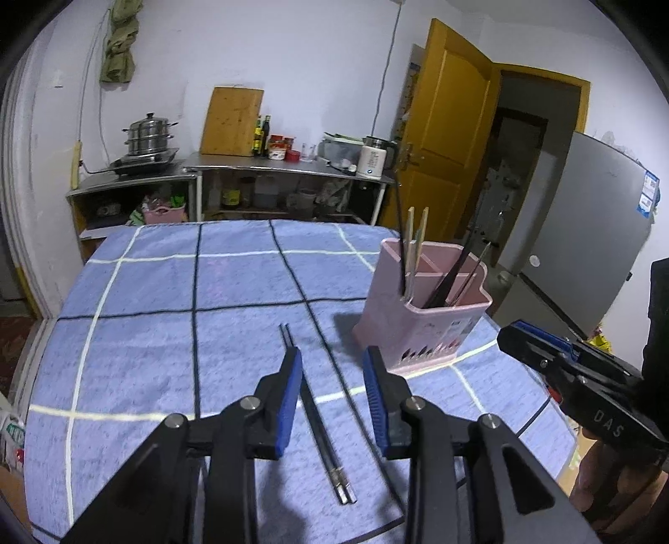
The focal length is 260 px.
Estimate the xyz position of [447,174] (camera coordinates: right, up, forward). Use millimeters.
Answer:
(839, 811, 1595)

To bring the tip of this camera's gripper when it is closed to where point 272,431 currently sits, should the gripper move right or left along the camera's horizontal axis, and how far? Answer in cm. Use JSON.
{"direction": "left", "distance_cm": 1.7}

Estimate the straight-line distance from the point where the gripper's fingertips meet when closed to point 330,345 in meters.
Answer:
0.20

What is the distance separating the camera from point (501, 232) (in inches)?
130.46

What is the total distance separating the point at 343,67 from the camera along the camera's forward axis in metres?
1.21

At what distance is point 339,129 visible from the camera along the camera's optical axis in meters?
1.49

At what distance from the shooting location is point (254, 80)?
111.5 centimetres

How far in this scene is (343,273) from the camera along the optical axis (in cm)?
47.5

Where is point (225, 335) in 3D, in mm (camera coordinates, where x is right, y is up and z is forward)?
(-132, -61, 300)

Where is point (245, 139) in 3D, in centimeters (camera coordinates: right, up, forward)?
(-50.0, 86.1, 126.9)

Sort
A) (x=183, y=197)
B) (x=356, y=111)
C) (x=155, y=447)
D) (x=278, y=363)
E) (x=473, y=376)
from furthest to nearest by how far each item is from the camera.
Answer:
(x=356, y=111) → (x=183, y=197) → (x=473, y=376) → (x=278, y=363) → (x=155, y=447)

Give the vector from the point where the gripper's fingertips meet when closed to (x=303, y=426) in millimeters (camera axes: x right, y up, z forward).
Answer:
(-27, -104, 99)

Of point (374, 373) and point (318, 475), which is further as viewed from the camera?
point (318, 475)

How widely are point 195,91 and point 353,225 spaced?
1.35 metres

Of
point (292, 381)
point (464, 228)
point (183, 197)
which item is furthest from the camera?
point (464, 228)

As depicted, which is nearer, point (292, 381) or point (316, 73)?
point (292, 381)

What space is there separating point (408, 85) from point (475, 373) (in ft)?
6.47

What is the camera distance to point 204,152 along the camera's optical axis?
48.96 inches

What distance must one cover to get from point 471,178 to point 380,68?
1102 millimetres

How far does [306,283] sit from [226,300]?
0.13 meters

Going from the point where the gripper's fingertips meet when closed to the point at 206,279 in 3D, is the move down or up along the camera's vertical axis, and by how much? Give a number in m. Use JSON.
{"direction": "up", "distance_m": 0.047}

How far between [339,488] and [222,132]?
1.63m

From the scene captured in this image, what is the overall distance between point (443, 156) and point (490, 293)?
1.33m

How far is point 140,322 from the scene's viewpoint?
0.897ft

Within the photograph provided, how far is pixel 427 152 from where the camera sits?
4.682 ft

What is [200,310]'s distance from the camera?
1.061 ft

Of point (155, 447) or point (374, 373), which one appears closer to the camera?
point (155, 447)
